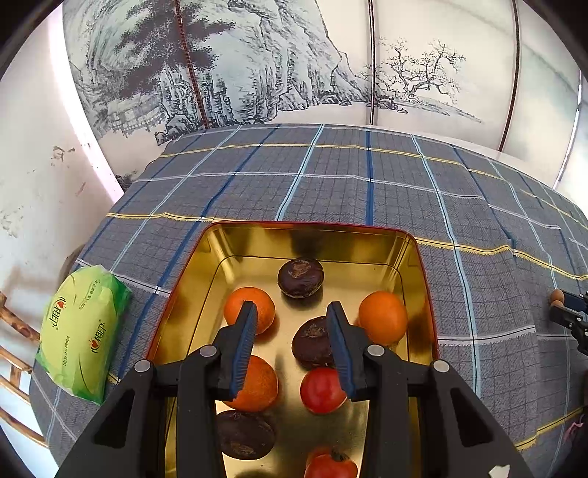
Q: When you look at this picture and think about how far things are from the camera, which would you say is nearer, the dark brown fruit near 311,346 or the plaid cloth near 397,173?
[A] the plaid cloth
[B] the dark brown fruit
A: [B]
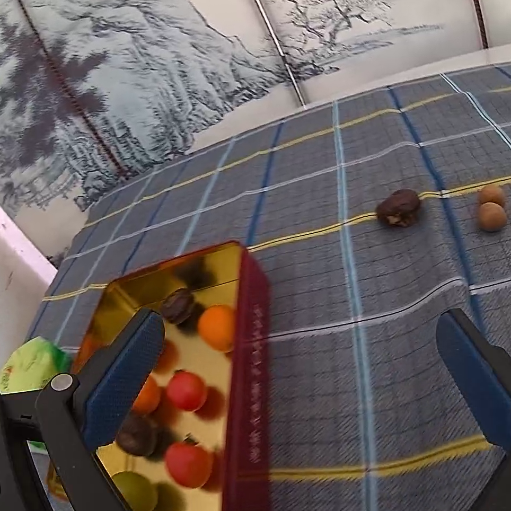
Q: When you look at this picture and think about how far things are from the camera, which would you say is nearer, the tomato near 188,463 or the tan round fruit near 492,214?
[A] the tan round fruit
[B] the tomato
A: [B]
